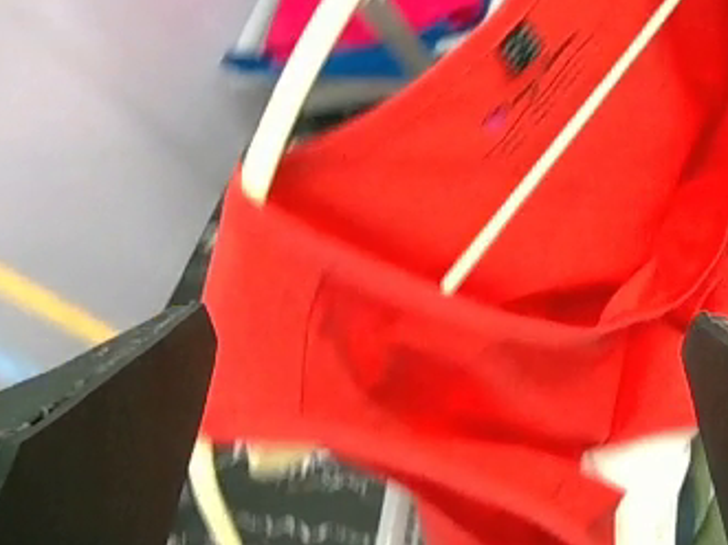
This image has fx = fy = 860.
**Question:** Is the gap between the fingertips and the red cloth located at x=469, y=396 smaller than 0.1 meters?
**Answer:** no

